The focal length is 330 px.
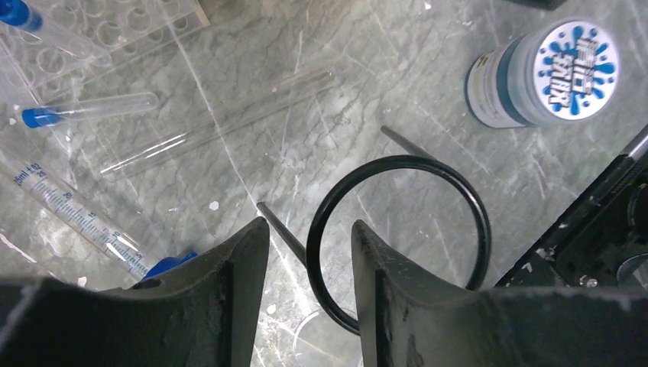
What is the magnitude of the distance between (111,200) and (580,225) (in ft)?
1.260

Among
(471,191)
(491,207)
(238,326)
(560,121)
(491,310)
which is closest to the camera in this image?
(491,310)

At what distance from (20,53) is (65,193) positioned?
0.319 ft

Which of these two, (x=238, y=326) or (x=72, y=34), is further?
(x=72, y=34)

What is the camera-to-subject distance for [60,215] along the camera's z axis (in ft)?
0.771

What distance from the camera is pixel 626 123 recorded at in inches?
11.27

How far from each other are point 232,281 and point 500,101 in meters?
0.215

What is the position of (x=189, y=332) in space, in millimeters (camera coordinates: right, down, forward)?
(-25, 27, 61)

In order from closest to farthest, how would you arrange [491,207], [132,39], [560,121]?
[560,121] < [132,39] < [491,207]

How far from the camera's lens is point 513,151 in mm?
275

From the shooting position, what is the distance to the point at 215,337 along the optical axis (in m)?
0.076

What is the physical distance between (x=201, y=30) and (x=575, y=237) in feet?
1.134

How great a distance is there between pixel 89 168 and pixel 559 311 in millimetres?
279

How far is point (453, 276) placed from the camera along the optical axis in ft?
0.926

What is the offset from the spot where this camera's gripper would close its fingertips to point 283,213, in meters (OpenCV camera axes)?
(-0.024, 0.004, 0.107)

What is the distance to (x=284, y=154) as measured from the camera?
25.1cm

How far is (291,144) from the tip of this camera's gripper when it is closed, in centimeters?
11.4

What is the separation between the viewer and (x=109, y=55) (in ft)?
0.740

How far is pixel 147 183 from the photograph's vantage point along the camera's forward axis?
0.240 meters

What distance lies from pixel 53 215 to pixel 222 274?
8.85 inches

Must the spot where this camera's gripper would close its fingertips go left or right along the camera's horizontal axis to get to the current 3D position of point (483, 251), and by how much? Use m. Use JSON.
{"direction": "right", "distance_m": 0.076}

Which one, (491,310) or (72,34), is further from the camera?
(72,34)

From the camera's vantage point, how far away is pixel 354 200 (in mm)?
262

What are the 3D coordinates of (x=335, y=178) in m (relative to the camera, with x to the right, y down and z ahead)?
(0.009, -0.006, 0.258)

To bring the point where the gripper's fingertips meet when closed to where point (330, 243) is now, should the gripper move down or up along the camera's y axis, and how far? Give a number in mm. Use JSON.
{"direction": "down", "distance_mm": 29}

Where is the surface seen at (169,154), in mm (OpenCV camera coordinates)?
(-112, -23, 240)

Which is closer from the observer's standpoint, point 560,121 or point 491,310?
point 491,310
